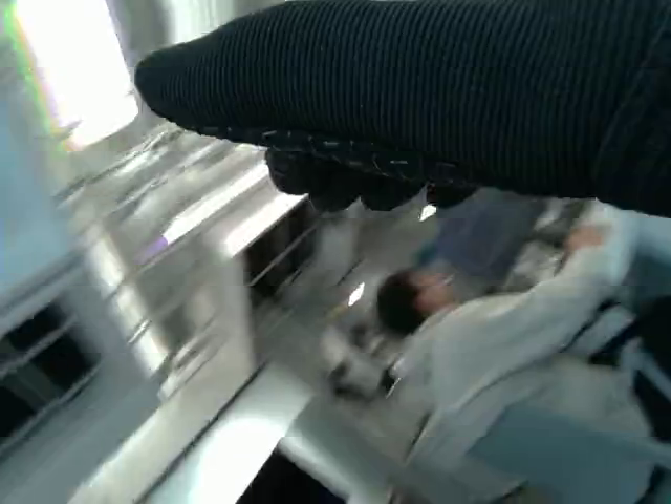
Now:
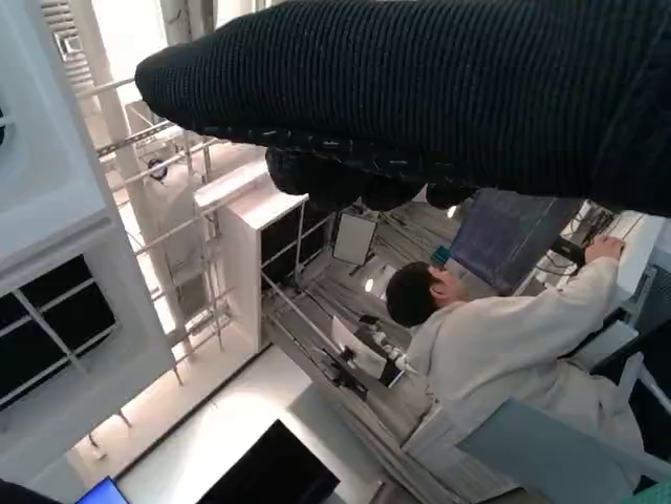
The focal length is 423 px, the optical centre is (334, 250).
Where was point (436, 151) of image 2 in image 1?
on the gripper
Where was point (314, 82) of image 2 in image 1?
on the gripper
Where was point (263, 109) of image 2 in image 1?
on the gripper
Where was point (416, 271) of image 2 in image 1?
[405, 275]
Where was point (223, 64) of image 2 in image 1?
on the gripper
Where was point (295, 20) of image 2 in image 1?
on the gripper
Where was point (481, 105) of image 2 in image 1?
on the gripper
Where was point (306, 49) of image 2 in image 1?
on the gripper
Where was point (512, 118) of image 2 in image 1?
on the gripper
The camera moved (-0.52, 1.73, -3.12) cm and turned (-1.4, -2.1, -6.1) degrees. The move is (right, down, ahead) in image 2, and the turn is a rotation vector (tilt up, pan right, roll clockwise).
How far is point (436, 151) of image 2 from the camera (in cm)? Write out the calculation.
Match in image 1: it moves with the camera, so can't triangulate
Depth: about 6.2 cm
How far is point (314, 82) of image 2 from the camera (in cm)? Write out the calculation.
Match in image 1: it moves with the camera, so can't triangulate
Depth: about 6.6 cm
